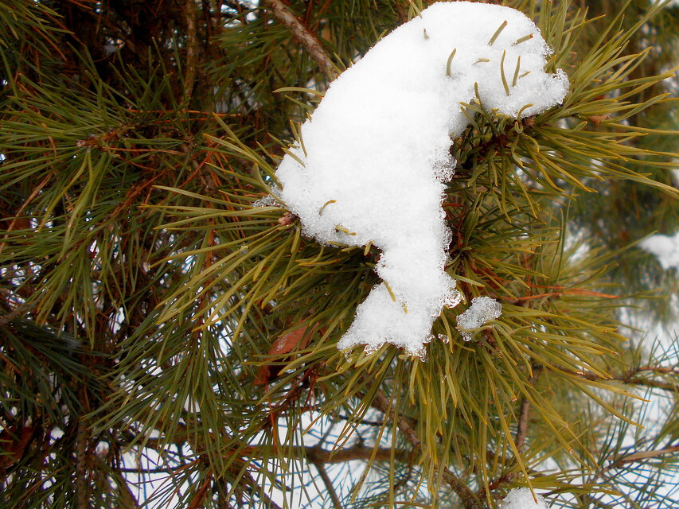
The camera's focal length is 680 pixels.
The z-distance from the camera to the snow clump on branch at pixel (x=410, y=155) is 257 mm.
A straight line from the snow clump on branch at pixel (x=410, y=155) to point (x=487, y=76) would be 44 mm long.
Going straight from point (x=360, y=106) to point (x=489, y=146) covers 55 mm.
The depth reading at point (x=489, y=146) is 276 mm.
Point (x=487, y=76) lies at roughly 265 mm from the camera.
